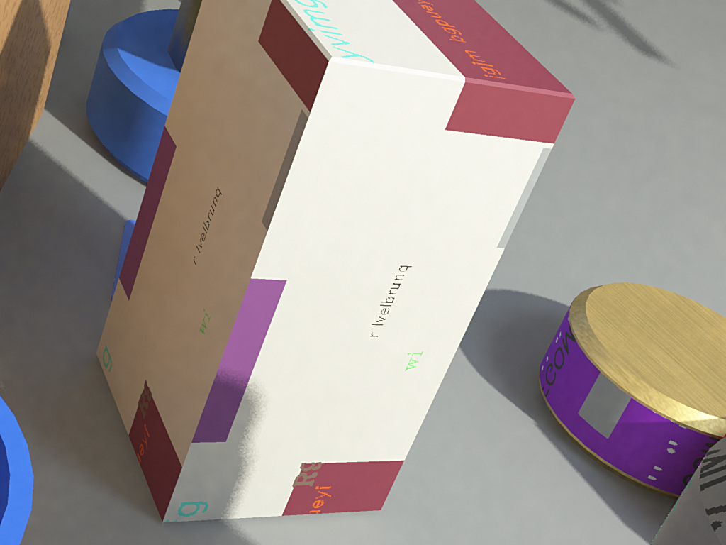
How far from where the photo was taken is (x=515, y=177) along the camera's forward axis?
1.018 ft

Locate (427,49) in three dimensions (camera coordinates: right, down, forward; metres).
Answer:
(0.015, -0.051, 0.294)

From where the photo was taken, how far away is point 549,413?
1.453 ft

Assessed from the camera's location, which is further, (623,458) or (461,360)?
(461,360)

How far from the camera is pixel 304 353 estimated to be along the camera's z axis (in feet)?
1.04

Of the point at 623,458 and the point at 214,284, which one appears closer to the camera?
the point at 214,284

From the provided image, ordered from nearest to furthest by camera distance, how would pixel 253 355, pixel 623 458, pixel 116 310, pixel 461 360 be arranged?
pixel 253 355 → pixel 116 310 → pixel 623 458 → pixel 461 360

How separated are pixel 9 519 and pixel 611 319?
0.31 metres

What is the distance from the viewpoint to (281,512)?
35.0cm

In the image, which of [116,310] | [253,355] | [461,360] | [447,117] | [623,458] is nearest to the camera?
[447,117]

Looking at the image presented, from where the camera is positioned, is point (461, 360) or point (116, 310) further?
point (461, 360)

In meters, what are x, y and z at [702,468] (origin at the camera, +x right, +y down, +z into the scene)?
(0.057, 0.033, 0.214)

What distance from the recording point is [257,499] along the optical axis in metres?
0.34

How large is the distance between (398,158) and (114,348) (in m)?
0.12

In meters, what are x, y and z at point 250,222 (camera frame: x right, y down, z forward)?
(-0.026, -0.012, 0.297)

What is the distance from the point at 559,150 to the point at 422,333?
13.51 inches

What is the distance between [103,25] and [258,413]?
0.32 m

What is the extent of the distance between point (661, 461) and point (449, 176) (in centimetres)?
15.9

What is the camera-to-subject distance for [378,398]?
338 millimetres

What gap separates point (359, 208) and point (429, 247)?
0.03 meters

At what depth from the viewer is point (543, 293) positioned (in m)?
0.52

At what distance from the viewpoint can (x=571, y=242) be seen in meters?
0.57

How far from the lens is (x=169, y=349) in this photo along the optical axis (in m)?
0.34
